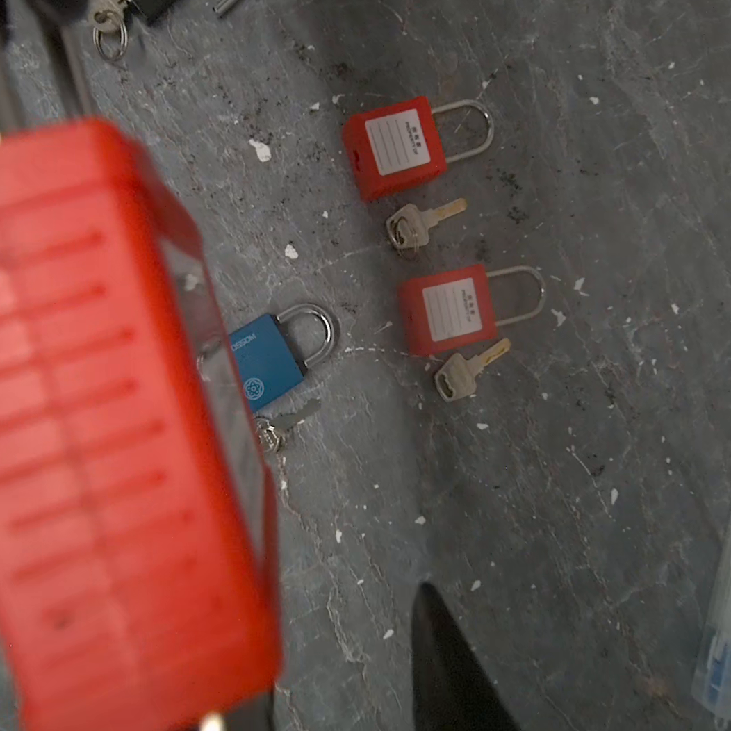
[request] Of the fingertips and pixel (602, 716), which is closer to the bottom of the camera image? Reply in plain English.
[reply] Pixel (602, 716) is nearer the bottom of the camera image than the fingertips.
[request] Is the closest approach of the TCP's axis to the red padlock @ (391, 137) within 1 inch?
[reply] no
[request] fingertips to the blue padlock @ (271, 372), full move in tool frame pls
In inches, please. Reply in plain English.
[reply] Move 1.4 inches to the left, 1.3 inches down and 5.4 inches forward.
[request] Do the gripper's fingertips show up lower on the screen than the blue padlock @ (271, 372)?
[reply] Yes.
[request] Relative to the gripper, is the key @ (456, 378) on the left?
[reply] no
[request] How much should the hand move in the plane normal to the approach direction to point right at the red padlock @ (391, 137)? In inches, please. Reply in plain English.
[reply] The sideways and vertical offset from the gripper's axis to the red padlock @ (391, 137) is 1.1 inches to the right and 2.5 inches up.
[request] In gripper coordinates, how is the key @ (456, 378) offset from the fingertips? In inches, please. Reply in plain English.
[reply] Measured from the fingertips in the tool frame, the key @ (456, 378) lies 2.6 inches to the right, 2.2 inches down and 6.6 inches forward.
